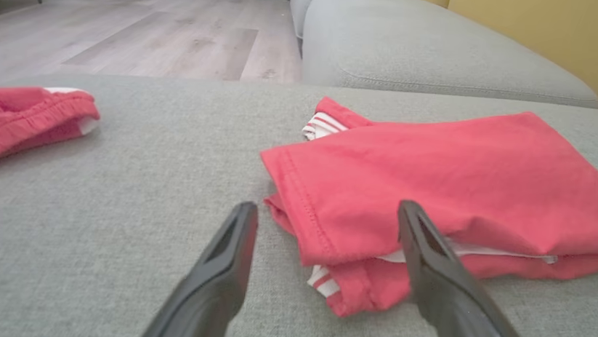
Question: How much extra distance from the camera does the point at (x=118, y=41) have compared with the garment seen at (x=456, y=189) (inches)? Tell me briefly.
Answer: Looks like 64.5 in.

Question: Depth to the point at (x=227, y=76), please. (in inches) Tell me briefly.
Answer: The depth is 59.7 in.

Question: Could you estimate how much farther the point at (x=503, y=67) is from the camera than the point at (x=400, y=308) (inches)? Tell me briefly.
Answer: That's about 19.2 in.

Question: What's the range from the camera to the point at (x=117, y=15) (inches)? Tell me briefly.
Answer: The camera is 90.1 in from the point at (x=117, y=15).

